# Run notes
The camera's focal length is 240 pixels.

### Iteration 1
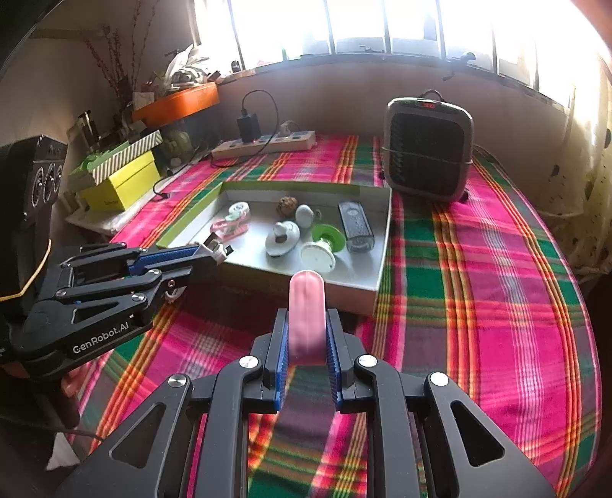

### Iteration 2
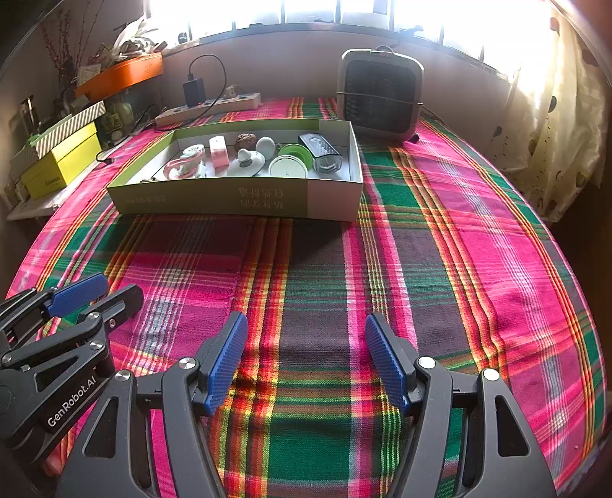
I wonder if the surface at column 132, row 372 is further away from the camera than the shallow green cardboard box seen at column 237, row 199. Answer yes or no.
No
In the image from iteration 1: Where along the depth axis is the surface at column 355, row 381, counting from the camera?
7.3 centimeters
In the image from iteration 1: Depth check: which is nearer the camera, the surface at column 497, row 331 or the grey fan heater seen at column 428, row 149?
The surface at column 497, row 331
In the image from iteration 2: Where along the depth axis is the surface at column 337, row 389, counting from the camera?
10.1 centimeters
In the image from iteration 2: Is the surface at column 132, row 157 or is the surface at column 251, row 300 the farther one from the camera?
The surface at column 132, row 157
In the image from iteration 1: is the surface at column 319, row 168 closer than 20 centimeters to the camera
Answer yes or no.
No
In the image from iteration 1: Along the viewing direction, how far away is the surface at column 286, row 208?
27.2 centimeters
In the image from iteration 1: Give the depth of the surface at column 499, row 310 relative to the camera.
15.5 centimeters
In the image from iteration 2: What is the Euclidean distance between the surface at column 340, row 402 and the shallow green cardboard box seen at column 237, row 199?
15.1 centimeters
